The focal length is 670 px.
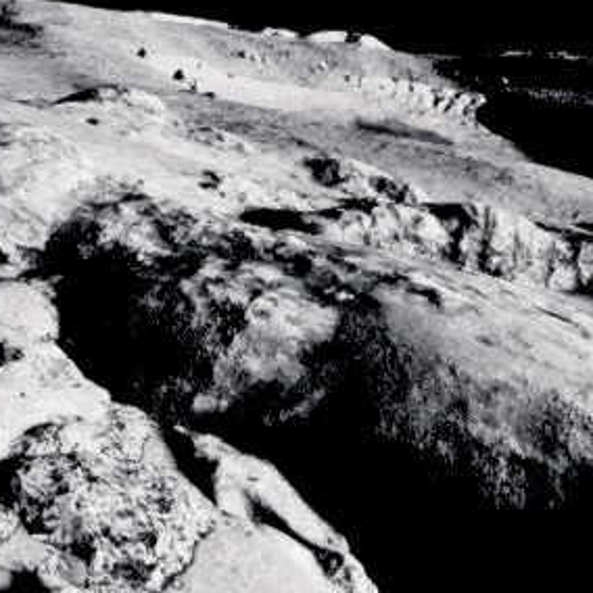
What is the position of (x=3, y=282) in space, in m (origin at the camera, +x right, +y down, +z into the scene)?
(-3.49, -0.17, 7.54)

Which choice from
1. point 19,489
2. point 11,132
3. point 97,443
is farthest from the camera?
point 11,132

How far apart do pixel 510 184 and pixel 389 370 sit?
4586cm

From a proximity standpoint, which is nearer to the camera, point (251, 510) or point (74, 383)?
point (251, 510)

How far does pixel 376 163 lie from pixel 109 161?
32.1 m

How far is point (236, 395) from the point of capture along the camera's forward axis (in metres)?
6.90

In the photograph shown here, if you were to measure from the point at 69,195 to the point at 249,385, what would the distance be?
493 cm

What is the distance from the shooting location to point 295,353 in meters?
7.42

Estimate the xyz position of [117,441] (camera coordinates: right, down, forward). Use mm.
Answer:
(-1618, 1314, 5762)

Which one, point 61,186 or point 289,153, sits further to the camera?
point 289,153

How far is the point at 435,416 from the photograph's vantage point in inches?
271

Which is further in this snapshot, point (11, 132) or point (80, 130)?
point (80, 130)

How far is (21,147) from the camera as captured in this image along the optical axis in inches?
412

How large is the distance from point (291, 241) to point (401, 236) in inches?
381

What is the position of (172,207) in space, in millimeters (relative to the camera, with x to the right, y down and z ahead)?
(-2055, -1407, 10852)

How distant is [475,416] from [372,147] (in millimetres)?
53013

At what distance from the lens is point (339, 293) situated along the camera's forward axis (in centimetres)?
894

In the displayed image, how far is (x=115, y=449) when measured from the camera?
569 cm

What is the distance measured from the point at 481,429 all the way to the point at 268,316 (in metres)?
2.54

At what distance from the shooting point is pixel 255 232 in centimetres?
1064

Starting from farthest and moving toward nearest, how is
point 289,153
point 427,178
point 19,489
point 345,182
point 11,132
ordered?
point 427,178 > point 289,153 > point 345,182 > point 11,132 > point 19,489

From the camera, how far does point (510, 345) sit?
333 inches

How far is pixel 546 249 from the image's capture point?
21.8 metres
